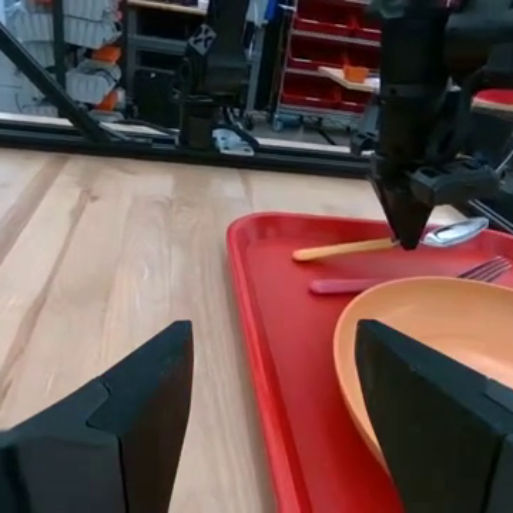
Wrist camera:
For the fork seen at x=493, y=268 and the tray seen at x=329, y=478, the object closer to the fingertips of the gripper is the tray.
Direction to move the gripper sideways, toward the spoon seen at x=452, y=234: right.
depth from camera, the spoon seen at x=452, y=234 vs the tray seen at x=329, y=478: farther
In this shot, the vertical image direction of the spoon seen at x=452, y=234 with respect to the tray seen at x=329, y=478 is up.
